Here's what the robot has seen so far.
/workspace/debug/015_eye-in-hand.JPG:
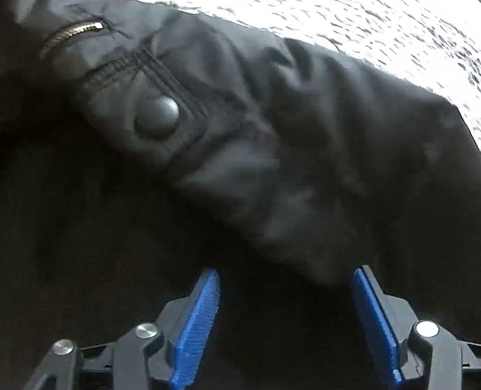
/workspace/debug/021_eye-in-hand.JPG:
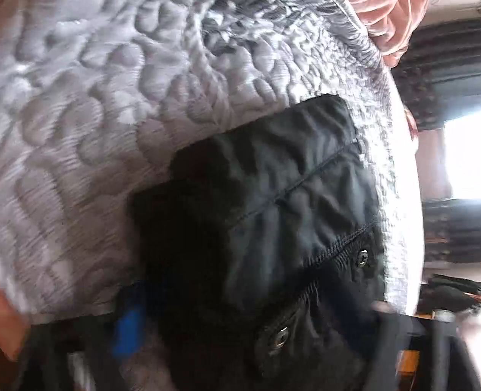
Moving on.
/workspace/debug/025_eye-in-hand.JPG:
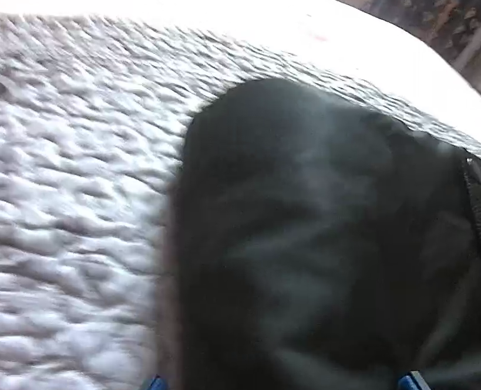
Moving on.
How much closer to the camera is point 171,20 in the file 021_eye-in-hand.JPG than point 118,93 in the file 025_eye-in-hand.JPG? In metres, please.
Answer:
0.206 meters
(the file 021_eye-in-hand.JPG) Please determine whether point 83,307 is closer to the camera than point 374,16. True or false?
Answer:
true
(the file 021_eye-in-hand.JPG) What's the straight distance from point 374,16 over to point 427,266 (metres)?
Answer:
3.918 meters
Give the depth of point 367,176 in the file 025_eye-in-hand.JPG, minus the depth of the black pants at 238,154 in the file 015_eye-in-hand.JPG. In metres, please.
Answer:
0.031 meters
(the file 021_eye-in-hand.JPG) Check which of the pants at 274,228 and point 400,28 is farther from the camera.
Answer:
point 400,28
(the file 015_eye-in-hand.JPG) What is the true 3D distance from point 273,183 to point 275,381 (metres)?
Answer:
0.108 meters
